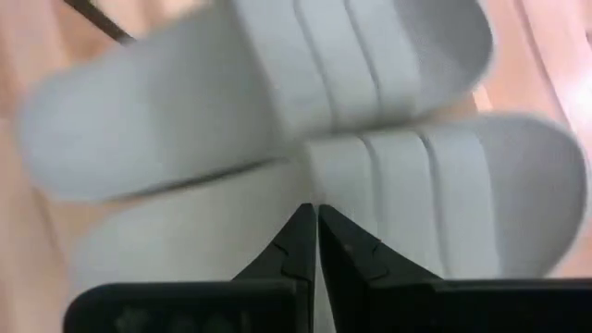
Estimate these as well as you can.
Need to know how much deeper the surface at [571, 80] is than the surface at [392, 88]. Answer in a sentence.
Relative to the surface at [392, 88], the surface at [571, 80] is further back by 9.9 centimeters.
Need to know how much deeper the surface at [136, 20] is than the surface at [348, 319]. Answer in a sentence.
Relative to the surface at [348, 319], the surface at [136, 20] is further back by 16.2 centimeters.
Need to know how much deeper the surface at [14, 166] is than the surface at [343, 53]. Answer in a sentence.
Relative to the surface at [343, 53], the surface at [14, 166] is further back by 10.9 centimeters.
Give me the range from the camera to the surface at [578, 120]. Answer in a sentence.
The estimated depth of the surface at [578, 120] from the camera is 22.8 centimeters.
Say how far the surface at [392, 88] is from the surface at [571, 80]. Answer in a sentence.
Between the surface at [392, 88] and the surface at [571, 80], the distance is 20.0 centimeters.
